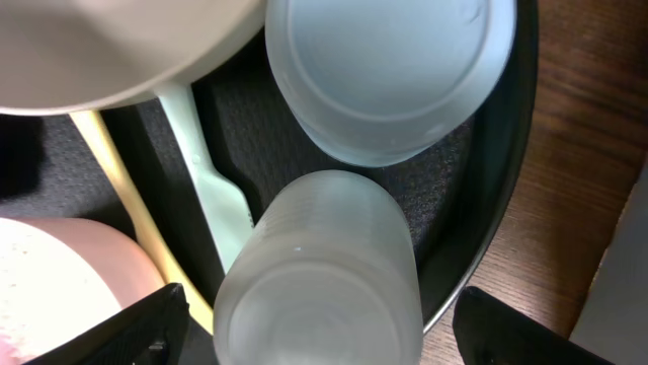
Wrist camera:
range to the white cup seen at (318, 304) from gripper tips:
1.5 centimeters
